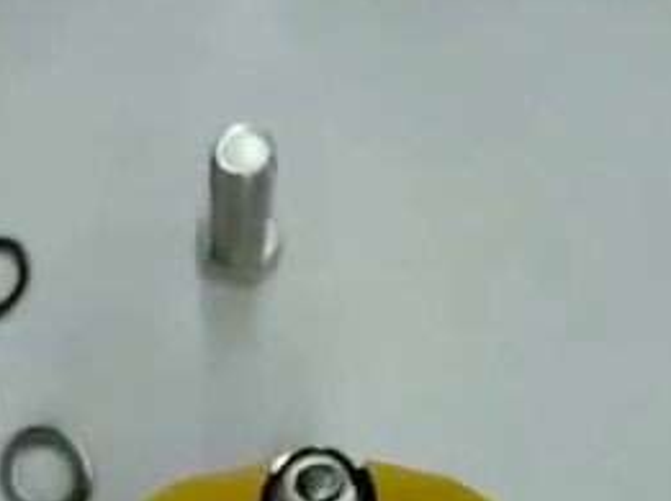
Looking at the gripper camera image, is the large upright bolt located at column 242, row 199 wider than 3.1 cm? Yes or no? no
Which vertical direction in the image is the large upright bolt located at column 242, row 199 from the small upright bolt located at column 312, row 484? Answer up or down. up
